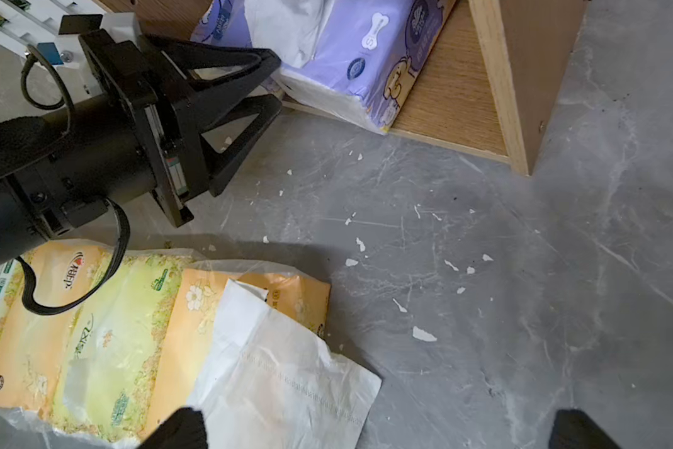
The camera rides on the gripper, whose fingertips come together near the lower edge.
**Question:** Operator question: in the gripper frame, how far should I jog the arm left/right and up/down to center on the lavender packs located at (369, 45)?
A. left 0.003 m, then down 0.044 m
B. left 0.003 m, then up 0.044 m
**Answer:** B

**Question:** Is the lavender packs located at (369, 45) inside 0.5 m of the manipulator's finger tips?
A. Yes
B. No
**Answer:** A

